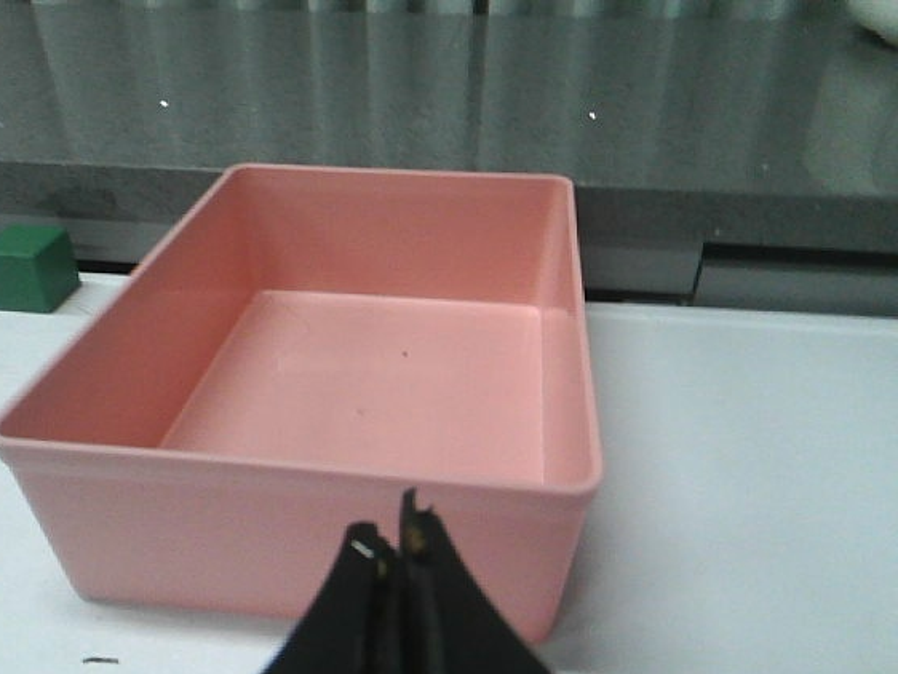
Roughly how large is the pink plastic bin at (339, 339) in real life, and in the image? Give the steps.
Real span: about 23.8 cm
Edge pixels: (55, 362), (594, 413)
Apparent span = sqrt((594 - 55)^2 + (413 - 362)^2) = 541 px
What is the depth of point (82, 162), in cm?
59.4
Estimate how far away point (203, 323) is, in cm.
50.9
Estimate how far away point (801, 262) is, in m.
0.566
